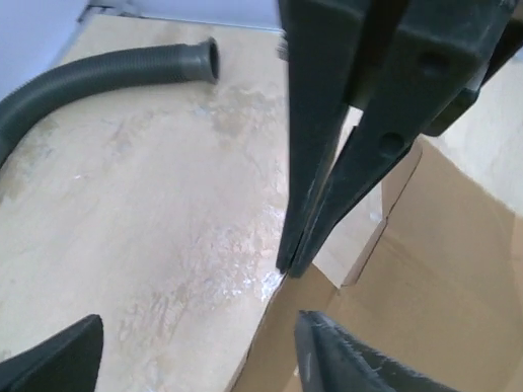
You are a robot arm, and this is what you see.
forward fingertip travel left to the box near 456,288: 10.7 centimetres.
the box near 456,288 sideways distance from gripper: 17.5 centimetres to the right.
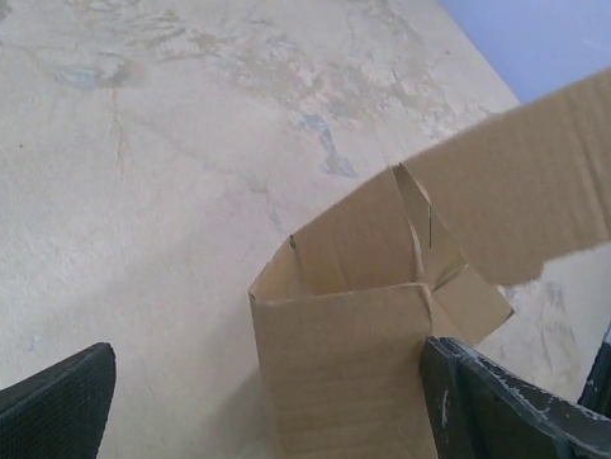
forward fingertip travel left to the plain brown cardboard paper box near 597,165: 2.5 centimetres.
the plain brown cardboard paper box near 597,165 sideways distance from gripper: 8.0 centimetres to the right.
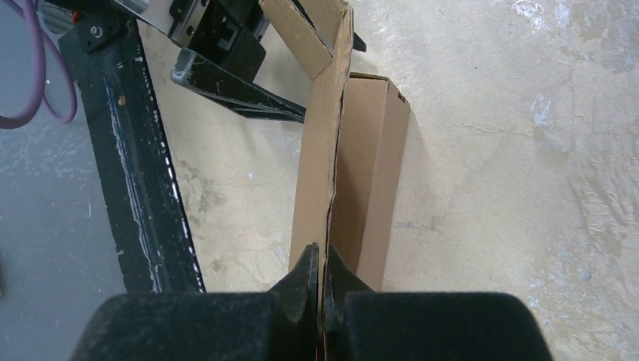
forward fingertip travel left to the plain brown cardboard paper box near 358,109: 8.1 centimetres.
the plain brown cardboard paper box near 358,109 sideways distance from gripper: 2.1 centimetres to the right.
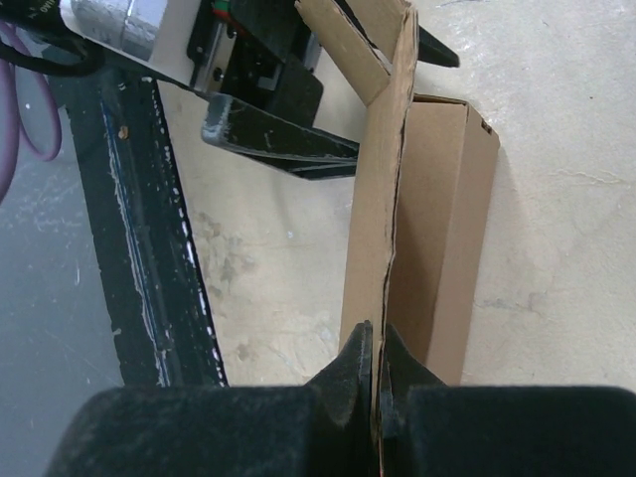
forward fingertip travel left to the plain brown cardboard paper box near 430,143: 8.0 centimetres.
the plain brown cardboard paper box near 430,143 sideways distance from gripper: 2.4 centimetres to the right.
